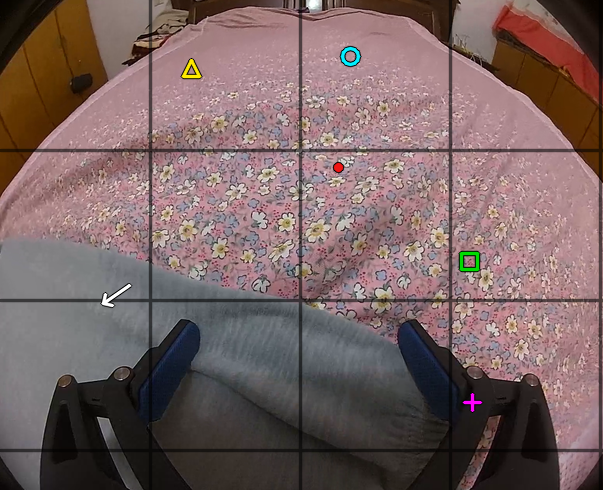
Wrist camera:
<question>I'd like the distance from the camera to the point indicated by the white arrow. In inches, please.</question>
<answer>Roughly 3.2in</answer>
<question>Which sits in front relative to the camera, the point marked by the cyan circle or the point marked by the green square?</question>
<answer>The point marked by the green square</answer>
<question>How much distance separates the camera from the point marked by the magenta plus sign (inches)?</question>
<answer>Roughly 1.6in</answer>
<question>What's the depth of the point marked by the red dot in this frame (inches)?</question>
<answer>Roughly 4.9in</answer>
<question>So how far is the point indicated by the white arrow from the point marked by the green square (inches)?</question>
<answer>Roughly 6.9in</answer>
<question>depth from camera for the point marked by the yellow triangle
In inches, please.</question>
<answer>Roughly 12.0in</answer>
